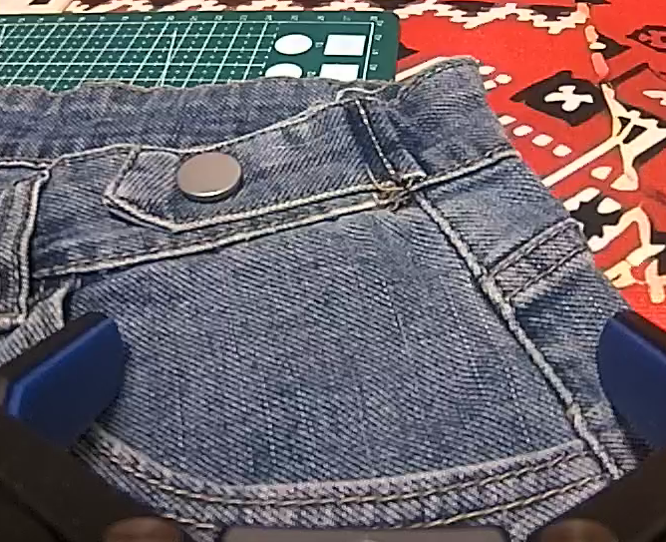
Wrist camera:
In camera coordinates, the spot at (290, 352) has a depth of 152 mm.
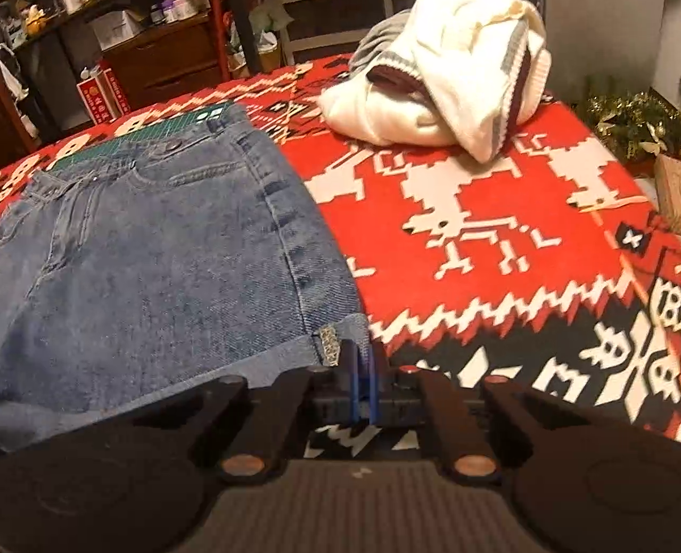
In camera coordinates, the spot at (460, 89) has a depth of 232 mm.
